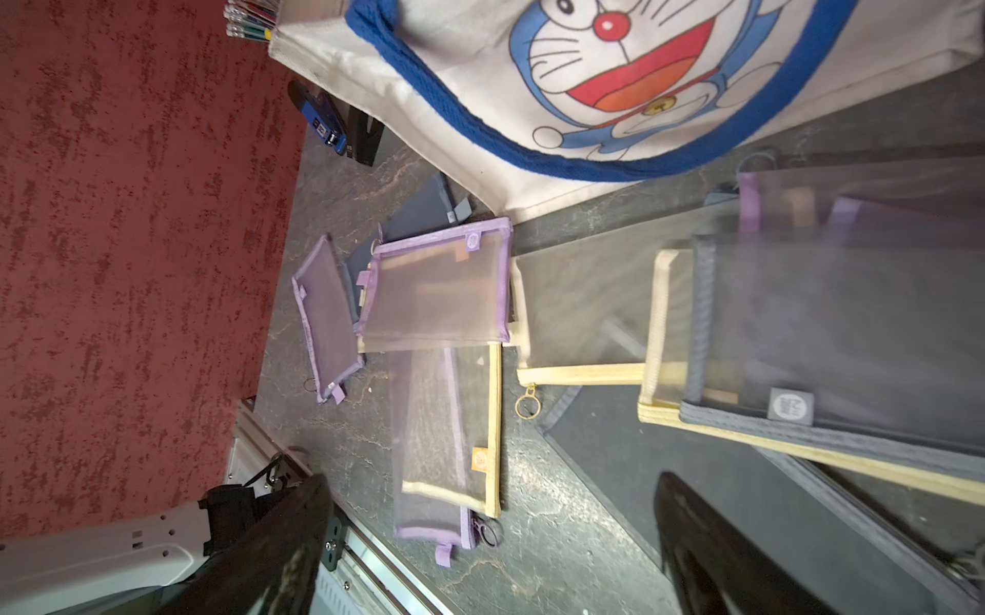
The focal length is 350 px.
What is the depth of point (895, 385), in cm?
19.9
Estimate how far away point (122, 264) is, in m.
0.55
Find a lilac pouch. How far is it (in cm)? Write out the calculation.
Location: (319, 295)
Edge pixels: (312, 250), (344, 398)
Size in pixels = √((344 - 312)² + (398 - 250)²) = 151 px
True size ≈ 24.4 cm
Distance from the camera = focal length × true size / size in pixels = 350 × 24.4 / 151 = 56.6 cm
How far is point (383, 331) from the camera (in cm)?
43.7
